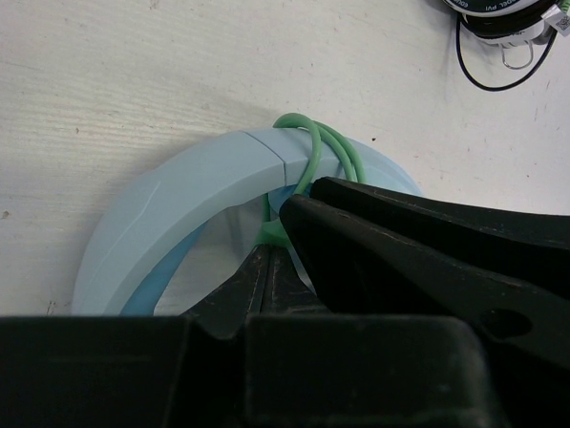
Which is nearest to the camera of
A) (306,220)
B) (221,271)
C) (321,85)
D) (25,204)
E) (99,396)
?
(99,396)

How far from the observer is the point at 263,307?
86mm

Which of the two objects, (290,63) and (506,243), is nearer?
(506,243)

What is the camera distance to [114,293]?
123 millimetres

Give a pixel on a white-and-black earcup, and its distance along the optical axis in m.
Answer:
(502, 3), 0.256 m

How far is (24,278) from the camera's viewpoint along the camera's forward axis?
162 mm

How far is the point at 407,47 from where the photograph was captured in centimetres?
28.5

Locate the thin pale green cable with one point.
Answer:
[316,138]

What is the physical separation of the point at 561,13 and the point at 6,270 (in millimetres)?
361

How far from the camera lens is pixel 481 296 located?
66 mm

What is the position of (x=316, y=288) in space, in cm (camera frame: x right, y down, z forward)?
(1.1, 2.5, 12.8)

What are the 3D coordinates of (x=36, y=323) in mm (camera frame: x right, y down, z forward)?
(-23, 10, 34)

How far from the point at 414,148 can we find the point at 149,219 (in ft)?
0.78

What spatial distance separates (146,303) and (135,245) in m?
0.02

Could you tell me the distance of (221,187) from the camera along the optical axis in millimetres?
125

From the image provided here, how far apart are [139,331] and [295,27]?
230 mm

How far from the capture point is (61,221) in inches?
6.60

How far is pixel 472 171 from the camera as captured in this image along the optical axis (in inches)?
13.92

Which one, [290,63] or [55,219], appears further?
[290,63]

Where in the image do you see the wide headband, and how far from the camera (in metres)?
(188, 191), 0.126 metres
